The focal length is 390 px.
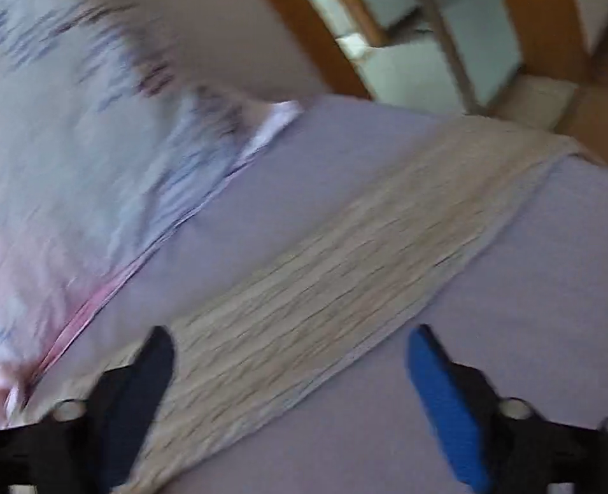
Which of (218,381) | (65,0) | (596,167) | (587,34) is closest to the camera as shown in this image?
(596,167)

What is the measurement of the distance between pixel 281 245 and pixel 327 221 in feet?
0.12

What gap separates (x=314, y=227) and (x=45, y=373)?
34.4cm

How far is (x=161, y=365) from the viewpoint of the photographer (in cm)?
10.0

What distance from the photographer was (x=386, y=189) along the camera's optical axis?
243mm

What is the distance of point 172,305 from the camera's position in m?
0.29

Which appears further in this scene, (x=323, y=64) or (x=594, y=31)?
(x=594, y=31)

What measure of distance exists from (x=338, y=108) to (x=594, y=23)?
4.936 feet

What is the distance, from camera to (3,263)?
31.0 cm

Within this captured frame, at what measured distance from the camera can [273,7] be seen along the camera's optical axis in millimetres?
508

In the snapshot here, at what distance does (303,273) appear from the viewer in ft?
0.78

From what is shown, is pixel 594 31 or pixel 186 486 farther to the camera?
pixel 594 31

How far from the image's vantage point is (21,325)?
343 mm

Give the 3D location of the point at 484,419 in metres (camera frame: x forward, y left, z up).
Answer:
(0.072, -0.039, -0.037)

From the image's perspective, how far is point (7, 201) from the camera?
0.960 feet

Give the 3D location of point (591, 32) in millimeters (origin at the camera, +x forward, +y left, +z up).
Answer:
(1026, -1117, 808)

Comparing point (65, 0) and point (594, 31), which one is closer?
point (65, 0)

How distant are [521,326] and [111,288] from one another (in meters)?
0.37

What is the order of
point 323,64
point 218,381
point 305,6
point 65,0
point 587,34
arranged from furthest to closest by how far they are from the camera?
point 587,34, point 323,64, point 305,6, point 65,0, point 218,381

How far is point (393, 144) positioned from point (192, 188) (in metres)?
0.20

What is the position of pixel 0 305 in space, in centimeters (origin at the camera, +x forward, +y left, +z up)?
(32.4, 32.5, -6.5)

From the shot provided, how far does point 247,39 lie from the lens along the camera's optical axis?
1.661 ft

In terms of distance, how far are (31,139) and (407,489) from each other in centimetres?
38.0
